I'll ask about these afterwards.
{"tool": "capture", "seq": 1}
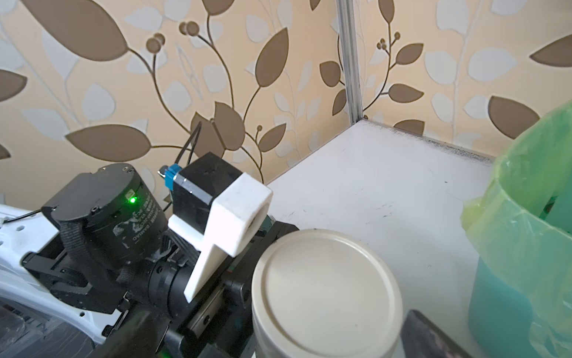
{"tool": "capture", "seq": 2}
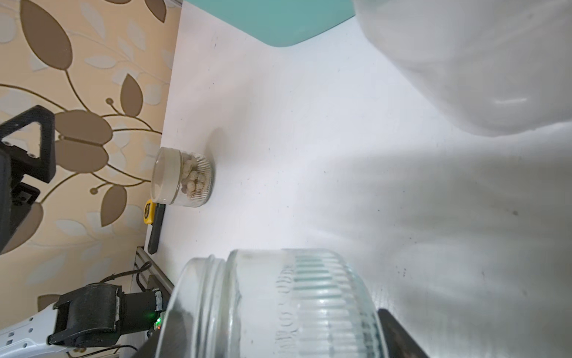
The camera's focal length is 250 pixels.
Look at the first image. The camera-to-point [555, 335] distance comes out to one hundred seventy millimetres.
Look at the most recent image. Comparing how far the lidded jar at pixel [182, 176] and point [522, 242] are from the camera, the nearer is point [522, 242].
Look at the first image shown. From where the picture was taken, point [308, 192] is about six hundred sixty-eight millimetres away.
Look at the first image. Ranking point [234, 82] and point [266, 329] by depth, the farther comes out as point [234, 82].
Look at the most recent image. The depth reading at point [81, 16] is six hundred thirty-four millimetres.
